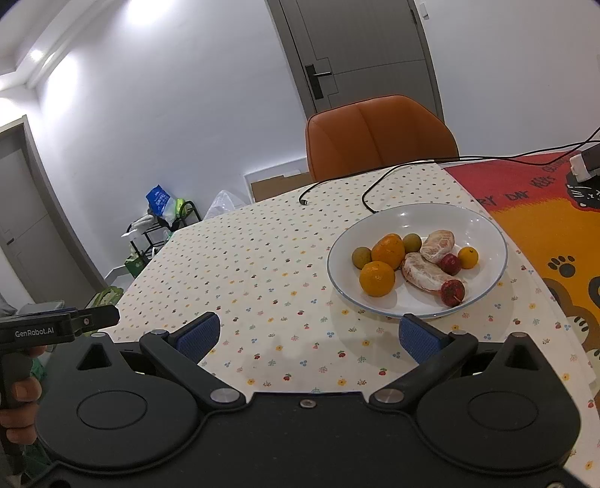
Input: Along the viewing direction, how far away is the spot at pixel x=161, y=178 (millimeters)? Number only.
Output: 1906
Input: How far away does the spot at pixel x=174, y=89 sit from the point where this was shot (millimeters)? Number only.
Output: 1547
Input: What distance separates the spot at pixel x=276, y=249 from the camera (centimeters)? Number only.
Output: 46.6
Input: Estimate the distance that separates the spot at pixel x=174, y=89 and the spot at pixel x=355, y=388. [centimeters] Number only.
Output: 203.9
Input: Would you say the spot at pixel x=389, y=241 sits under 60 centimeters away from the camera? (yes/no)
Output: Yes
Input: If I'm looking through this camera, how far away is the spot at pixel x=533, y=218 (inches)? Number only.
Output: 12.8
